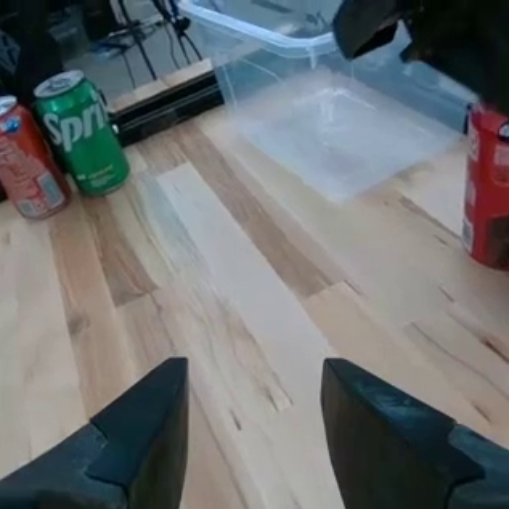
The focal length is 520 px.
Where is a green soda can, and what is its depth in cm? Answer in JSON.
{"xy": [68, 103], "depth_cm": 52.6}
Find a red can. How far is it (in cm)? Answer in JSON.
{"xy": [508, 154], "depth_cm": 29.5}
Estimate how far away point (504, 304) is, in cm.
33.7
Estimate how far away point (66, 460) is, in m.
0.064
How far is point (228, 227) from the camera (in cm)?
48.6
